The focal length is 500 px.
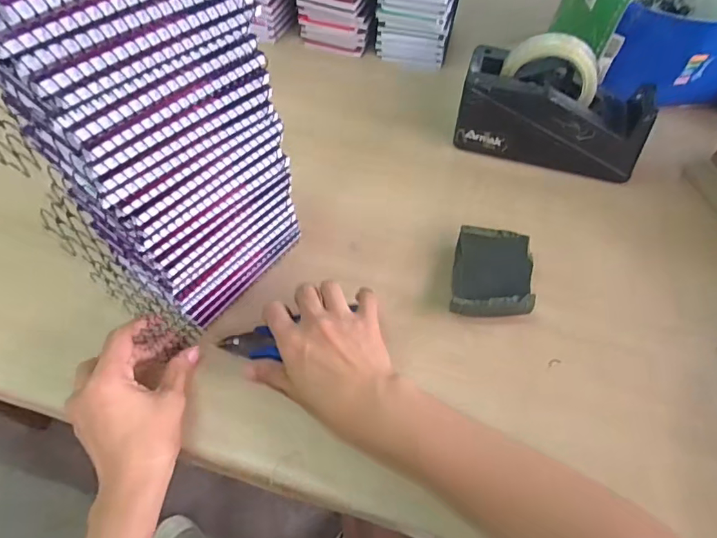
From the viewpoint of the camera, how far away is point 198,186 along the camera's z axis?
0.353 meters

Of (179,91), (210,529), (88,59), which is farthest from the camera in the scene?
(210,529)

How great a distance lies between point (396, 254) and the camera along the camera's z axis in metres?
0.482

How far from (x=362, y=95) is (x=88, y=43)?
0.429 meters

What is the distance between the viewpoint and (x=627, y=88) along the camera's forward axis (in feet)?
1.866

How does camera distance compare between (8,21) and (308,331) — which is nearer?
(8,21)

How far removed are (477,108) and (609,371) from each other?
1.050 ft

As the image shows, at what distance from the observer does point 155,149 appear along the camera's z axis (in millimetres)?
310

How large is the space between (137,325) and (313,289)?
0.135 m

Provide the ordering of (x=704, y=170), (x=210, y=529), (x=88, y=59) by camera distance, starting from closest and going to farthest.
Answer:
(x=88, y=59), (x=704, y=170), (x=210, y=529)

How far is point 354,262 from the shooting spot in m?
0.483

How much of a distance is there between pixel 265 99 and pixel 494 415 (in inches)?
12.06

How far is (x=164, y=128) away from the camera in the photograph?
0.308 meters

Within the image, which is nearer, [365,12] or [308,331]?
[308,331]

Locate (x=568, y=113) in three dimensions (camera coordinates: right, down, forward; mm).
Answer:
(218, -161, 499)

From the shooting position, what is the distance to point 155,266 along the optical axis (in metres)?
0.364

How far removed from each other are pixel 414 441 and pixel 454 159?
348 millimetres

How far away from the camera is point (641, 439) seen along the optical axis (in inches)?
15.62

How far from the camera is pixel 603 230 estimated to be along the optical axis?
51.9 cm

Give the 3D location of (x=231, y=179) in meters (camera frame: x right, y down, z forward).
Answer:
(-0.093, -0.066, 0.375)

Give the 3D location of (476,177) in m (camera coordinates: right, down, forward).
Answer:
(0.133, -0.103, 0.550)

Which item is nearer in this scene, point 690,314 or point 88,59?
point 88,59
